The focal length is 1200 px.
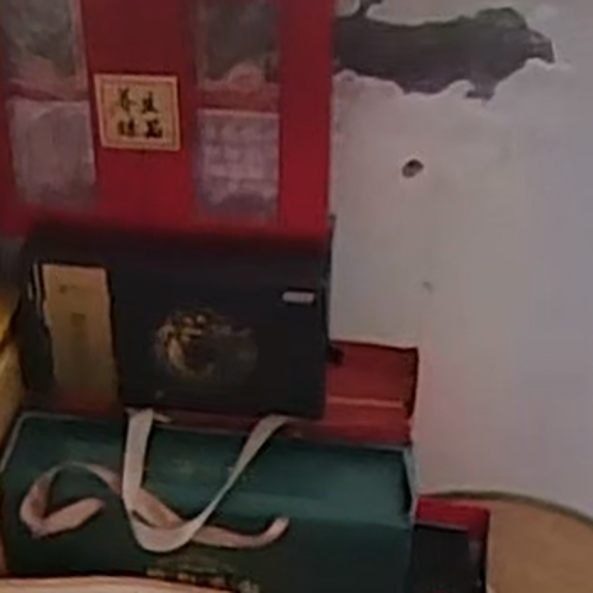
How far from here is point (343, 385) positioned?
3.994ft

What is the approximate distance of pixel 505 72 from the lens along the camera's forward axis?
1.018 meters

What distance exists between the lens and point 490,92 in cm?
103.5

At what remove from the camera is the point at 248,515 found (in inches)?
42.17

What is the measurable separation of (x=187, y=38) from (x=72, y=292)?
0.254 metres

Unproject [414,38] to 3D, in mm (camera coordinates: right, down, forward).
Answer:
(100, -219, 1013)

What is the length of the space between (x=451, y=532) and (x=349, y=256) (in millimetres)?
390

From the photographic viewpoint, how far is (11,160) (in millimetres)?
1066

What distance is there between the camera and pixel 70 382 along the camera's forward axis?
3.791 feet

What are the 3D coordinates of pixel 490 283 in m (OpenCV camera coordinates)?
(0.187, -0.013, 1.171)

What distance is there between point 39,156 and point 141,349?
0.657ft

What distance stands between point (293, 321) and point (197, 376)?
0.376 ft

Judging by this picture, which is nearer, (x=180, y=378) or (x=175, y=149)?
(x=175, y=149)

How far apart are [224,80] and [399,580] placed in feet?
1.577

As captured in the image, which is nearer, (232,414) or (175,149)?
(175,149)

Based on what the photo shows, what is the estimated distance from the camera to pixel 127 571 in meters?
1.131

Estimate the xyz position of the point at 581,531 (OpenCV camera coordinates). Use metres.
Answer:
(0.318, 0.260, 1.373)

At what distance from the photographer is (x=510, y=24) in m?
0.991

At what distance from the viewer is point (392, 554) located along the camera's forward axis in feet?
3.517

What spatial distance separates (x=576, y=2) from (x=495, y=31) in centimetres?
6.9
